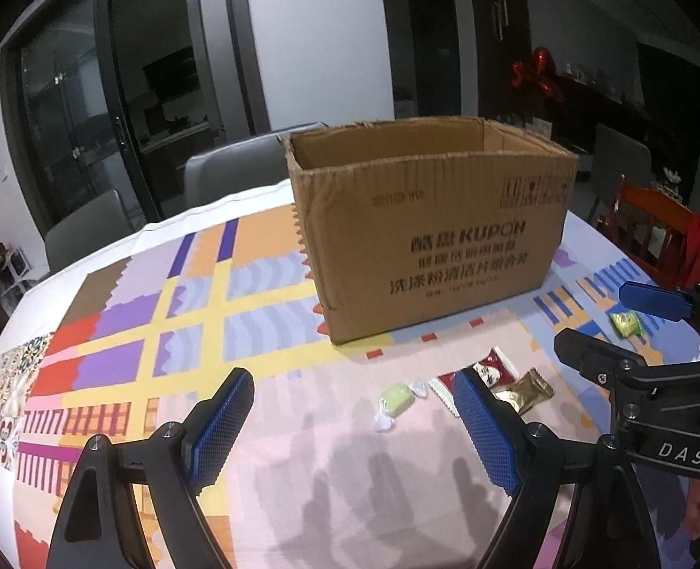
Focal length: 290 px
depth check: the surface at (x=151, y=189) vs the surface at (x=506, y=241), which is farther surface at (x=151, y=189)
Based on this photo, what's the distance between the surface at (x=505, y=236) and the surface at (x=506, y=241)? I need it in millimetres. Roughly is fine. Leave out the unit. 6
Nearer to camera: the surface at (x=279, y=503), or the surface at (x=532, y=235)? surface at (x=279, y=503)
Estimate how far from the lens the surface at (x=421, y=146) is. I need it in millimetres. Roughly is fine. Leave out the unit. 285
